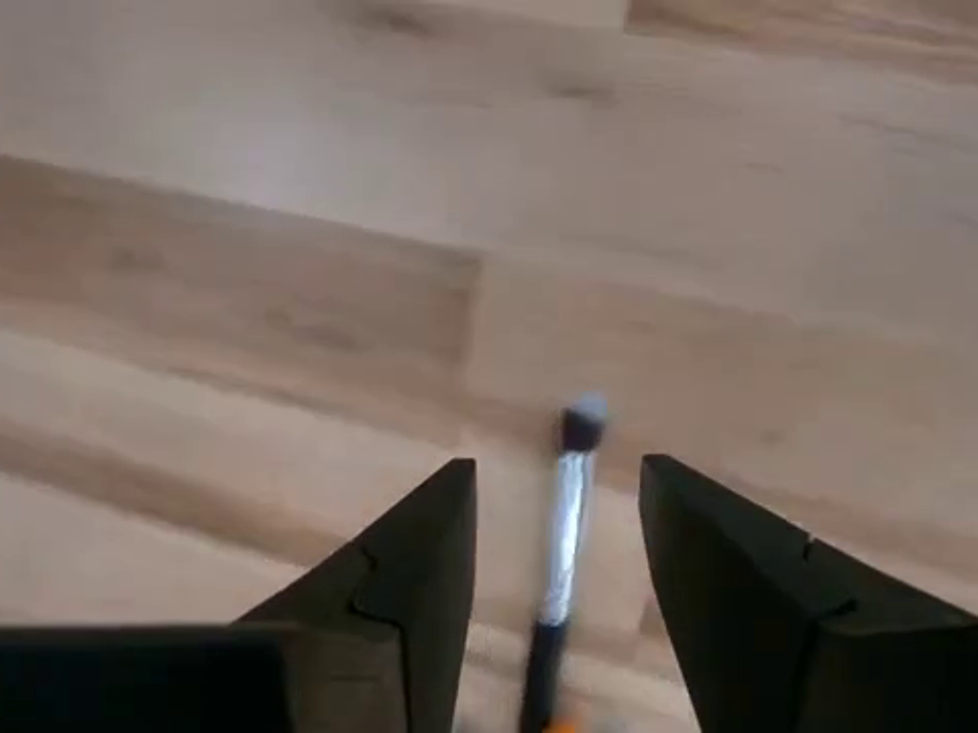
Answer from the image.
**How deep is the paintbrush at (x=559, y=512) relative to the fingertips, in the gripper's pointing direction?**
3.2 centimeters

